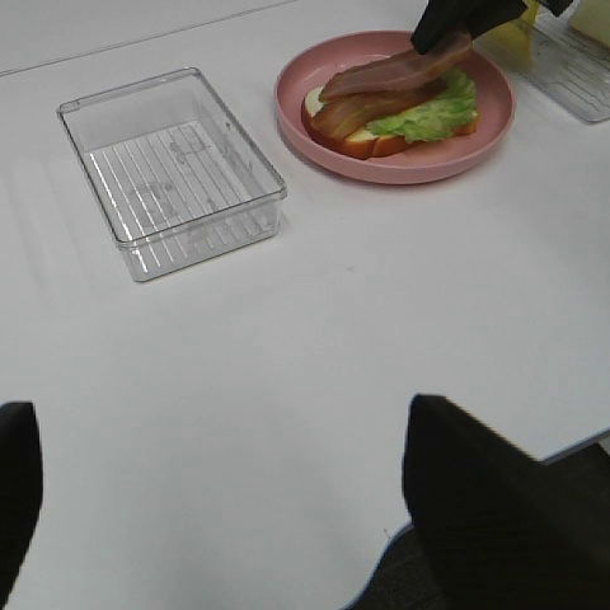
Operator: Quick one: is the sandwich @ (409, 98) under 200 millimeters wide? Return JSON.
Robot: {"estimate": true}
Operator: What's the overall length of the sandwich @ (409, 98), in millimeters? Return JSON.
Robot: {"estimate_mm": 154}
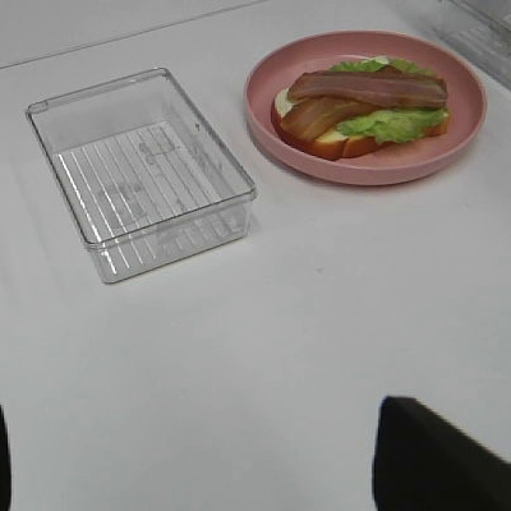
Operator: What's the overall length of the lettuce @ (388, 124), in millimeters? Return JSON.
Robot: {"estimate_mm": 89}
